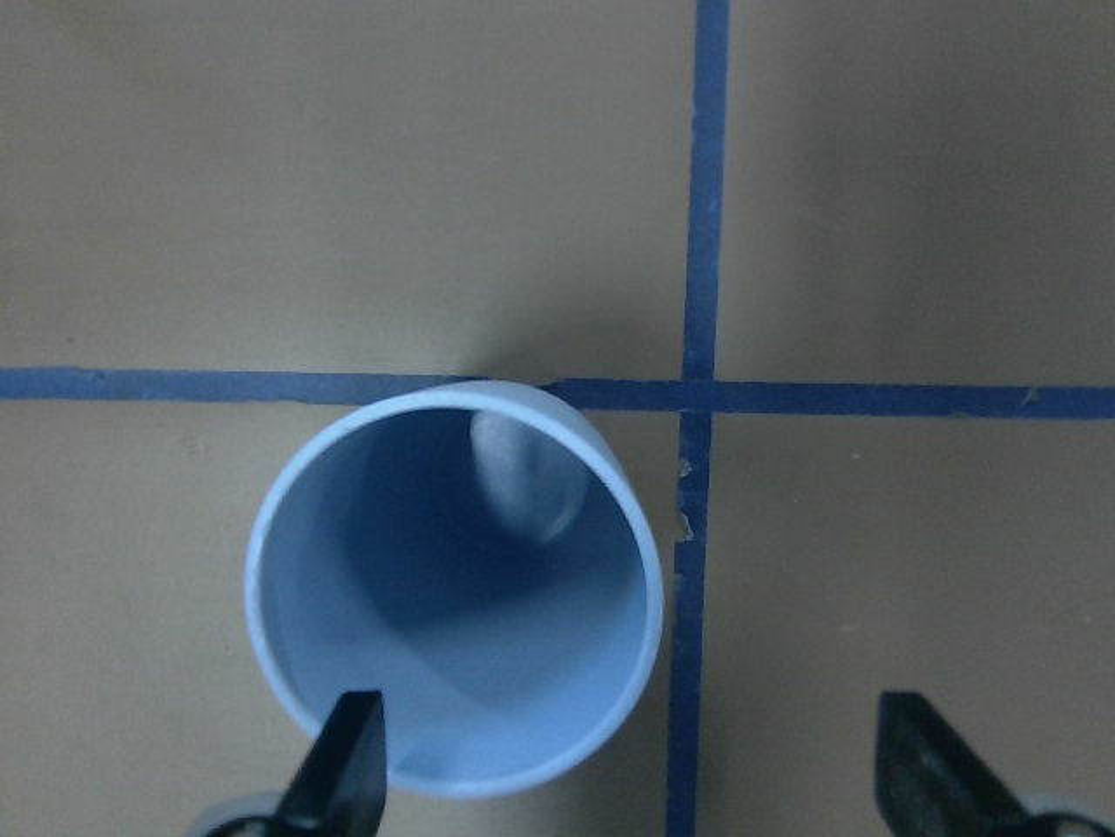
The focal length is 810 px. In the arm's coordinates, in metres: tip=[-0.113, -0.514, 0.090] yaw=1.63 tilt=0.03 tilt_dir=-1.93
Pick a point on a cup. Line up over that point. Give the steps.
Cup: at (455, 557)
Spot straight below the gripper: (624, 711)
Gap right in the picture ≈ -0.048 m
Gap up in the picture ≈ 0.008 m
Picture right, in the arm's axes = (cos(yaw), sin(yaw)) = (cos(1.63), sin(1.63)) = (-0.059, 0.998)
Picture up, in the arm's axes = (-sin(yaw), cos(yaw)) = (-0.998, -0.059)
Move = gap right · picture right + gap up · picture up = -0.048 · (-0.059, 0.998) + 0.008 · (-0.998, -0.059) = (-0.005, -0.048) m
New position = tip + move = (-0.113, -0.514) + (-0.005, -0.048) = (-0.118, -0.562) m
Distance to move = √((-0.005)² + (-0.048)²) = 0.048 m
Lined up already (within 0.02 m)? 0.048 ≥ 0.02, so no
